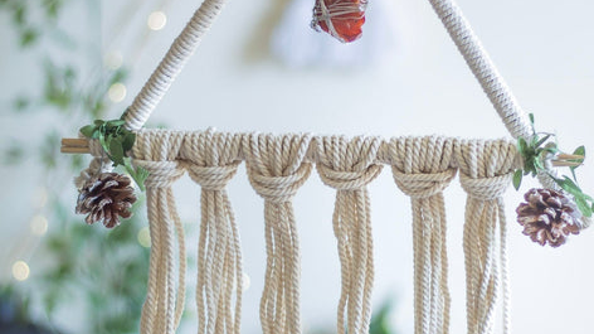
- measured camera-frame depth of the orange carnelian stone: 0.776 m
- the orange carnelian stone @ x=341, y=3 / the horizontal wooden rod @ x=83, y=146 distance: 0.177 m
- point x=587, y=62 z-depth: 1.160 m
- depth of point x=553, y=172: 0.738 m
